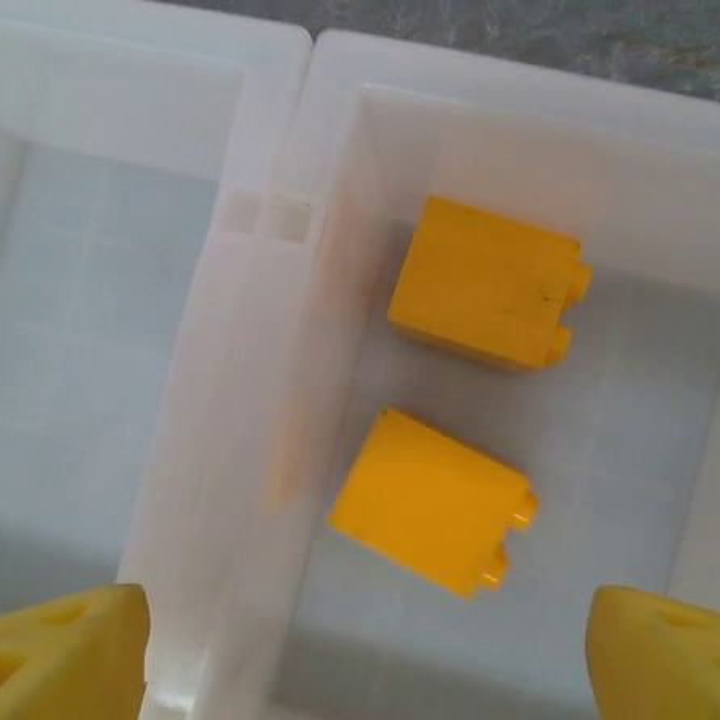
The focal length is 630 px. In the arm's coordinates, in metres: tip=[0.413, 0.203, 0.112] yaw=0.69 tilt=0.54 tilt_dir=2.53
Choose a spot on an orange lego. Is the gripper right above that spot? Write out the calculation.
Orange lego: at (487, 282)
Where the gripper would land: (407, 546)
Error right in the image ≈ 0.019 m
Error up in the image ≈ 0.062 m
Image right, in the arm's axes = (cos(yaw), sin(yaw)) = (cos(0.69), sin(0.69)) = (0.771, 0.637)
Image up, in the arm's axes = (-sin(yaw), cos(yaw)) = (-0.637, 0.771)
Move = error right × image right + error up × image up = 0.019 × (0.771, 0.637) + 0.062 × (-0.637, 0.771) = (-0.025, 0.060) m
Target = tip + move = (0.413, 0.203) + (-0.025, 0.060) = (0.388, 0.263) m
Length of the move = √((-0.025)² + 0.060²) = 0.065 m
Lined up (within 0.02 m)? 0.065 ≥ 0.02, so no
